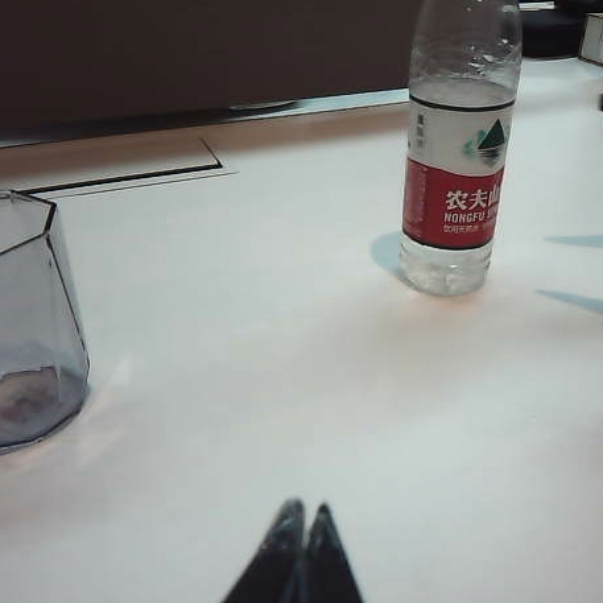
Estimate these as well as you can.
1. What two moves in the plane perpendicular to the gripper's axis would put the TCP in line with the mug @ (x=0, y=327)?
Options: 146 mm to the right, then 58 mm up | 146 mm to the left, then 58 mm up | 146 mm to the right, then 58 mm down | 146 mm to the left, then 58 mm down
146 mm to the left, then 58 mm down
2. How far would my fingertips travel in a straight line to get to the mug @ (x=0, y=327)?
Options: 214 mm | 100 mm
214 mm
